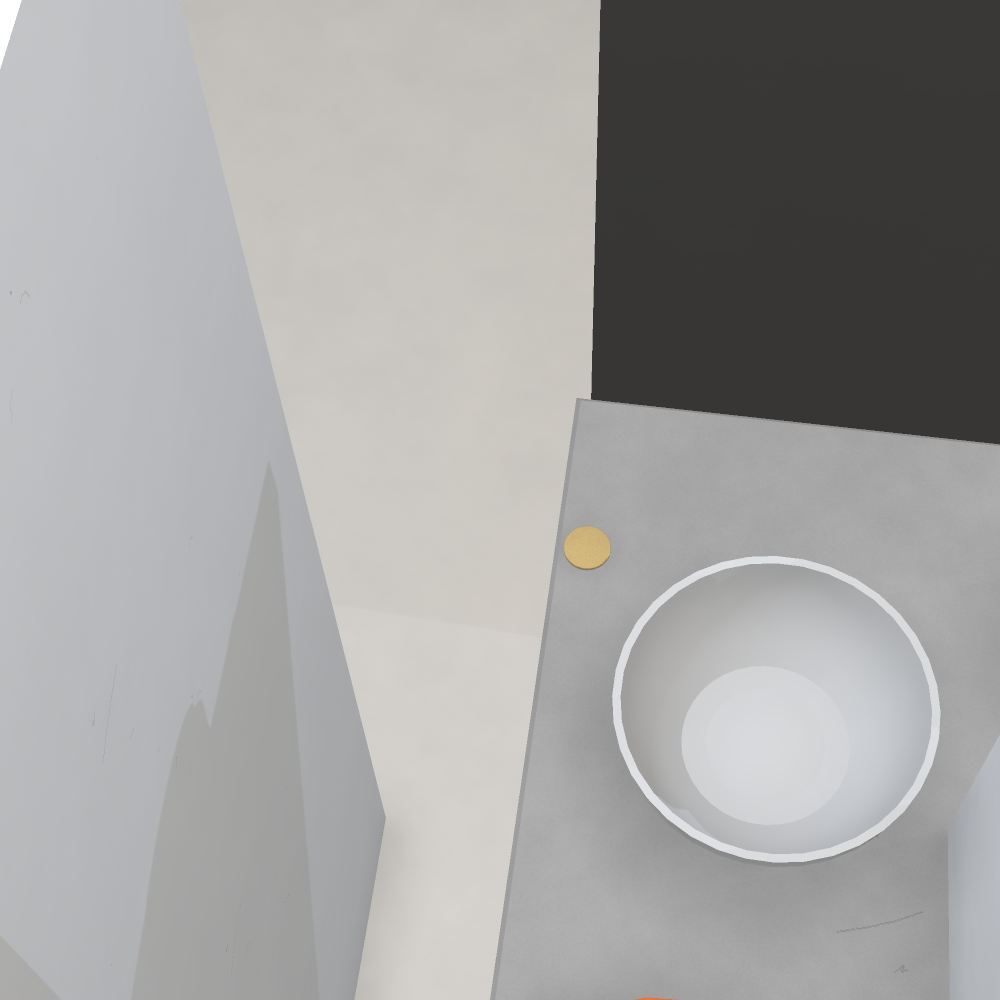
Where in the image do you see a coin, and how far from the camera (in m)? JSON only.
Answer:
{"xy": [587, 548], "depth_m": 0.815}

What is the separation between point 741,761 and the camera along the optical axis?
77.2cm

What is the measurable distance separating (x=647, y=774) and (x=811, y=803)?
65 millimetres

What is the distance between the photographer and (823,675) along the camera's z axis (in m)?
0.782

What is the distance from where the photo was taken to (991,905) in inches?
26.21

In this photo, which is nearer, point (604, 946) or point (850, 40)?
point (604, 946)

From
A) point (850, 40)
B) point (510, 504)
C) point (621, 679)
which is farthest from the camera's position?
point (510, 504)

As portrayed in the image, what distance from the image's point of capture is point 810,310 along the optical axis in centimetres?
105.9

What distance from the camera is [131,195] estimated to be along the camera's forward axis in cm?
64.2

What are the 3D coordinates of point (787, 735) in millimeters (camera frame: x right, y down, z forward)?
(109, 89, 776)

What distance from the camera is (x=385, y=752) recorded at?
1469 millimetres

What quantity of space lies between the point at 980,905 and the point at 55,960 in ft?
0.999

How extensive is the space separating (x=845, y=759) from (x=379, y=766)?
2.406 feet

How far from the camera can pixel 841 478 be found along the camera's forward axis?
0.828m

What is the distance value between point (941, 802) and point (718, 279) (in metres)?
0.363

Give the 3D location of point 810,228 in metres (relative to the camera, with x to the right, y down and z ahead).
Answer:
(0.151, -0.132, 0.994)

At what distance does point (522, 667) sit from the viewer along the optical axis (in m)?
1.495

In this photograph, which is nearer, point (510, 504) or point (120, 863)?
point (120, 863)
